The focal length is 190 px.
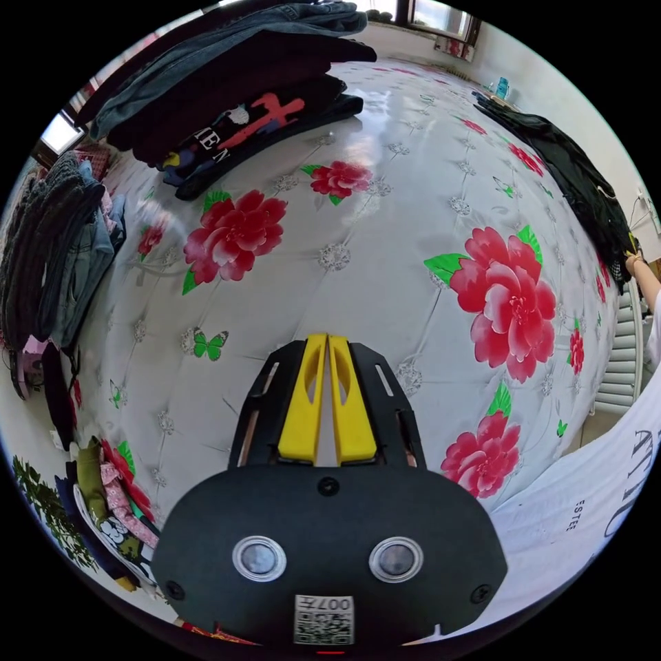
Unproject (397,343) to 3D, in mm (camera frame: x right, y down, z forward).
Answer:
(68, 8, 192)

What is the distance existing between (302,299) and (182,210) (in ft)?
0.94

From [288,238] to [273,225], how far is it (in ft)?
0.11

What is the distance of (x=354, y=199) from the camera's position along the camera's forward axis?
214 mm

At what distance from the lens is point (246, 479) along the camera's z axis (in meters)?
0.04

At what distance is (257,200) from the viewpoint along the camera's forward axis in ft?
0.73

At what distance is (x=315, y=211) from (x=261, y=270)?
0.333 feet

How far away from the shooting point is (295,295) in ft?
0.67

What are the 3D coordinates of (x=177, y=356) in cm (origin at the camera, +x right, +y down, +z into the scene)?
(-20.1, 2.8, 20.6)

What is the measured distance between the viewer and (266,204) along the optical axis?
220mm

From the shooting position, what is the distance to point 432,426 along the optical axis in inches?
7.10

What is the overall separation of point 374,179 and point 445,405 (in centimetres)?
30.3

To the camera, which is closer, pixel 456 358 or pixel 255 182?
pixel 456 358

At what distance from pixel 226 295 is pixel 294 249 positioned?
98 mm

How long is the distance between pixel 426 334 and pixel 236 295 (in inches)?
8.58

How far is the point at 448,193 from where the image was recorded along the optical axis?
208mm

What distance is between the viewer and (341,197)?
215 millimetres

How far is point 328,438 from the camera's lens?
0.19 m

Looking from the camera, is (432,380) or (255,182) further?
(255,182)

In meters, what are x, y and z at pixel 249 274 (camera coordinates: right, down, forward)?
(-0.097, -0.072, 0.211)
